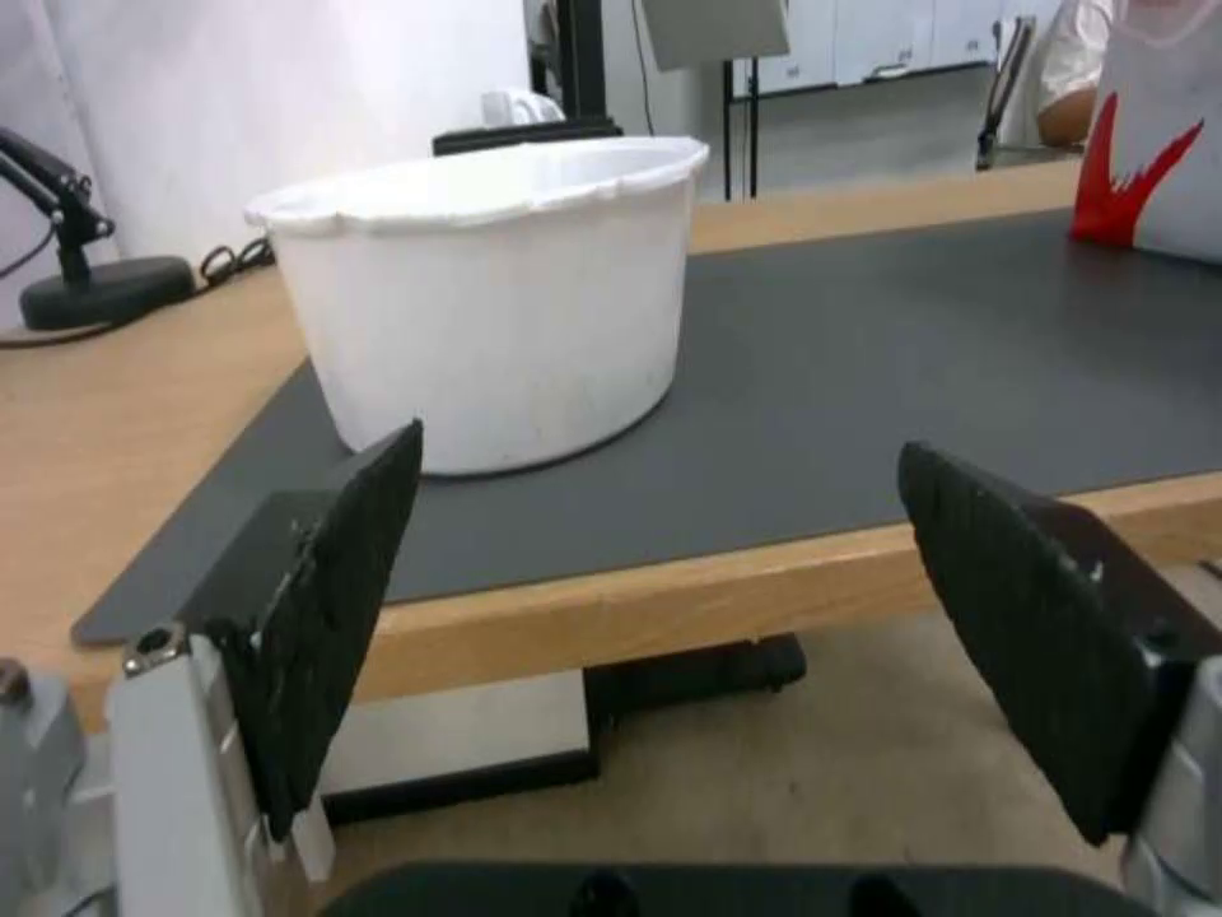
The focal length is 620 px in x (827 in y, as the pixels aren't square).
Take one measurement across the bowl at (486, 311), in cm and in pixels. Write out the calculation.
True span ~ 18.5 cm
Opposite edges: (305, 337), (683, 284)
Span in pixels = sqrt((683 - 305)**2 + (337 - 284)**2) = 382 px
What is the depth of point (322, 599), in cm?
9.3
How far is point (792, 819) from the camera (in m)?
1.054
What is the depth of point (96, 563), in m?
0.273
